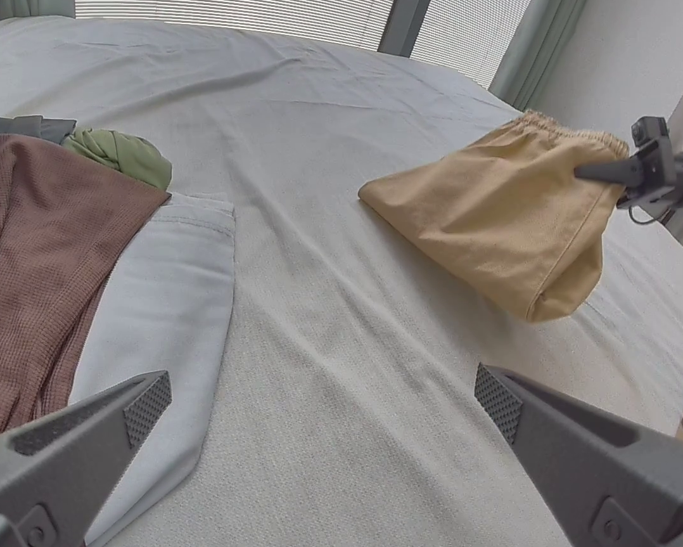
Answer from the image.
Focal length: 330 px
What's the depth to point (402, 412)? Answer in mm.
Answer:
About 252 mm.
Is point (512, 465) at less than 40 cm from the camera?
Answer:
Yes.
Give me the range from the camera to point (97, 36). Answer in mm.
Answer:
Approximately 552 mm.
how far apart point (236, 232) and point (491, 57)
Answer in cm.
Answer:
Close to 190.0 cm.
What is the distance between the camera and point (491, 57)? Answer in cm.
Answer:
149.8 cm, roughly.
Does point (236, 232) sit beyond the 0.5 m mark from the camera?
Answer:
No.
